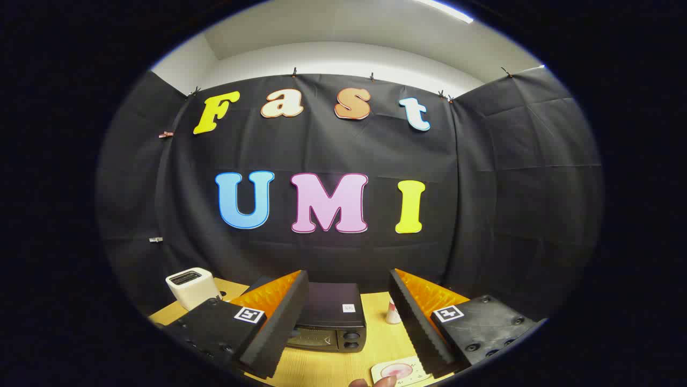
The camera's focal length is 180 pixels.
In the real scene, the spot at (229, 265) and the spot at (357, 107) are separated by 1.234 meters, point to point.
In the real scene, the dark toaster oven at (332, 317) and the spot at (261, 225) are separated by 0.623 meters, point to point.
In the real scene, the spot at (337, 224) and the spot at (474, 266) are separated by 0.855 meters, point to point.
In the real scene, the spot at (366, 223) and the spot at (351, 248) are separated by 0.155 meters, point to point.
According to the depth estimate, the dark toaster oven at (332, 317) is 0.316 meters from the camera.
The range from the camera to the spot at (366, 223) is 0.845 meters.
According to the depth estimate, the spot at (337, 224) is 0.824 meters from the camera.
